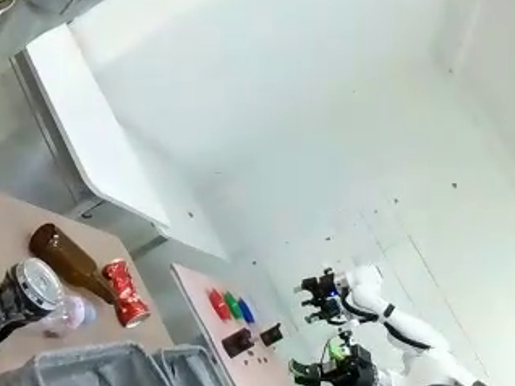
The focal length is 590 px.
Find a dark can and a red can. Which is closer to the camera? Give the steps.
Dark can: pixel (29, 292), depth ≈ 53.4 cm
Red can: pixel (130, 308), depth ≈ 106.0 cm
Depths: 53.4 < 106.0
Closer to the camera: dark can
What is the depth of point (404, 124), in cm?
380.9
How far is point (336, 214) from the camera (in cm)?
381.0
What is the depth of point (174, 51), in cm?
245.2
